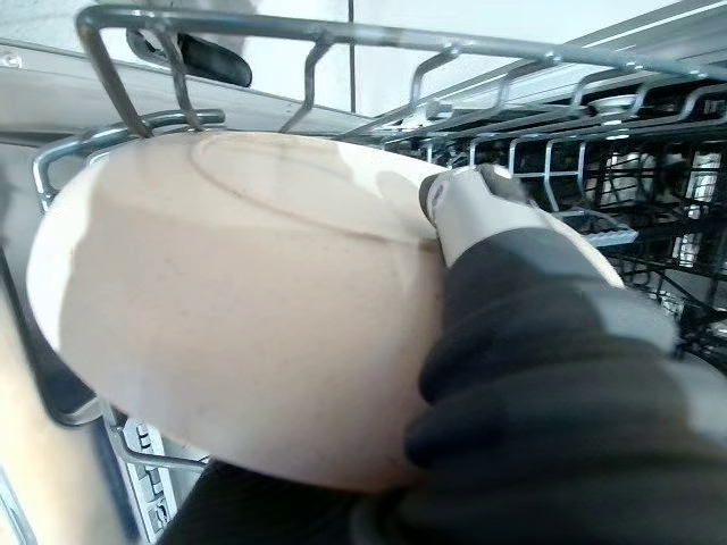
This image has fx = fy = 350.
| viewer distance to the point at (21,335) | 177 mm |
